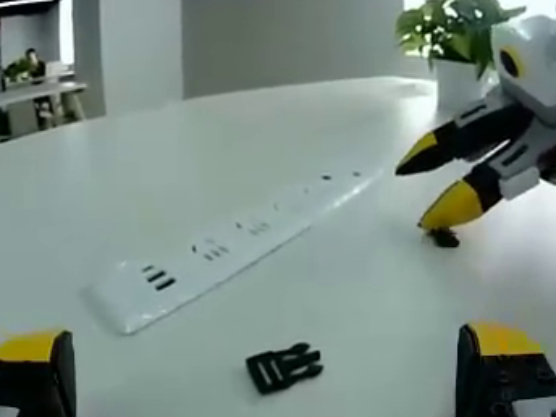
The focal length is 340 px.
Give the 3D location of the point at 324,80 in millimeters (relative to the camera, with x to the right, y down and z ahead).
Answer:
(360, -969, 2462)

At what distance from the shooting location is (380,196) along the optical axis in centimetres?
31.6

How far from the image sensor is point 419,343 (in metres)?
0.158

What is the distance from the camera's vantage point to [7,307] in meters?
0.158

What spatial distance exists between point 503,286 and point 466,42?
0.646 m

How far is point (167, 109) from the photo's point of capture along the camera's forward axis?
71.3cm

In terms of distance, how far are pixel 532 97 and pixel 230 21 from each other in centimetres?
306.3

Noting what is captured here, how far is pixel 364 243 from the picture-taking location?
9.60 inches

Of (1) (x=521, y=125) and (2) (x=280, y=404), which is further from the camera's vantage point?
(1) (x=521, y=125)

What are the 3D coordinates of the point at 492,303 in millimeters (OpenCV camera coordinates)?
(133, 61, 177)

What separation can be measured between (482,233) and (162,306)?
0.248 meters

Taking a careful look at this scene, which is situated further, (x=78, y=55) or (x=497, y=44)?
(x=78, y=55)

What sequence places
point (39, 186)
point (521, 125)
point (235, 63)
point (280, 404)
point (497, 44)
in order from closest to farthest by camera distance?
point (280, 404) → point (497, 44) → point (521, 125) → point (39, 186) → point (235, 63)

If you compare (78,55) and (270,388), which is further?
(78,55)

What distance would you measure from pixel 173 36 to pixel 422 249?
2.595 meters

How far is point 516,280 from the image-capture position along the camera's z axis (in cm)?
19.3

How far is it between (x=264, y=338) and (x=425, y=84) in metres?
1.458

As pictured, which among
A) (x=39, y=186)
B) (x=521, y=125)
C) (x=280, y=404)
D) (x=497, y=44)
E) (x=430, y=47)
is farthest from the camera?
(x=430, y=47)

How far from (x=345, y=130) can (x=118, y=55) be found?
212.2 cm

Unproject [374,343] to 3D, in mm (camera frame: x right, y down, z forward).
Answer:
(49, 69, 160)

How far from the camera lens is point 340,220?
27.4cm

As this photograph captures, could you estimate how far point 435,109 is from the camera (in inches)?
30.58

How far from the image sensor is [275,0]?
2.407 meters
